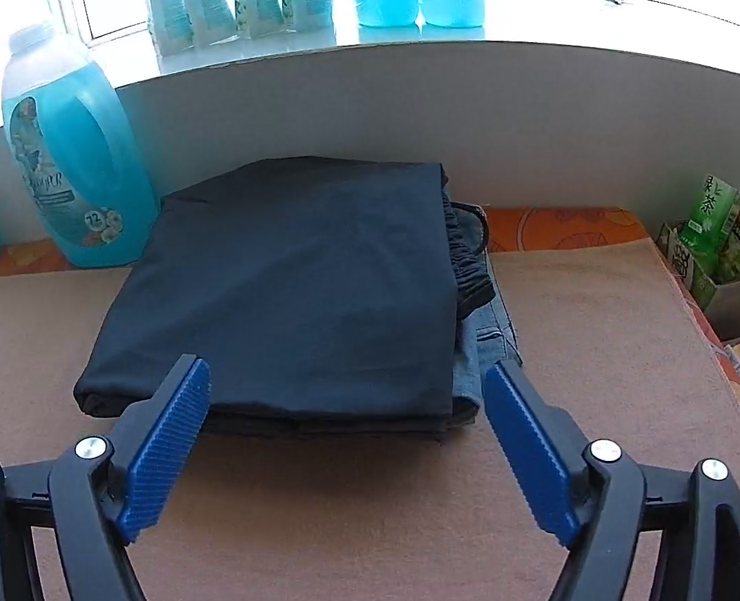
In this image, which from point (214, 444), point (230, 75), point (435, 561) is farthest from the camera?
point (230, 75)

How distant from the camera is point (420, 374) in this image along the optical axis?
19.8 cm

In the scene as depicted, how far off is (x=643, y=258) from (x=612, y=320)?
10.0cm

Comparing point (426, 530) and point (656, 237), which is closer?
point (426, 530)

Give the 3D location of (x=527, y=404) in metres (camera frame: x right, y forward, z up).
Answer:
(0.036, 0.092, -0.024)

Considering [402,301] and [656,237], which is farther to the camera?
[656,237]

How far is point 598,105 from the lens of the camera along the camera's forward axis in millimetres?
341

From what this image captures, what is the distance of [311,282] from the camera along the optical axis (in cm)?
24.8

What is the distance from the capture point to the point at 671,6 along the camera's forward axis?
79.8cm

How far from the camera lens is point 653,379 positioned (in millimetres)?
257

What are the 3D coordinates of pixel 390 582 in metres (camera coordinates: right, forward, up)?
(0.013, 0.186, -0.147)

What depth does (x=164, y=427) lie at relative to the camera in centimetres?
8.0

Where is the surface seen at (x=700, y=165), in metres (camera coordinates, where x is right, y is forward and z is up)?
(0.395, 0.371, 0.142)

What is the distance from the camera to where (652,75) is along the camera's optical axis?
1.024 ft

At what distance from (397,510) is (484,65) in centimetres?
35.0

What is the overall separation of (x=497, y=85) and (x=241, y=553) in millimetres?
404

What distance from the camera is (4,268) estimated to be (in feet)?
1.390

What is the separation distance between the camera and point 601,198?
1.344ft

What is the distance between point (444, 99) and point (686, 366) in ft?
1.006

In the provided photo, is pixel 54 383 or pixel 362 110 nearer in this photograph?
pixel 54 383

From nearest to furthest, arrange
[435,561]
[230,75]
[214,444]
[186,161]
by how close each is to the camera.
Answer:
[435,561]
[214,444]
[230,75]
[186,161]

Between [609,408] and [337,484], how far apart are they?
0.181 meters

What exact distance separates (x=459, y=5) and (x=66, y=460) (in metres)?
0.454
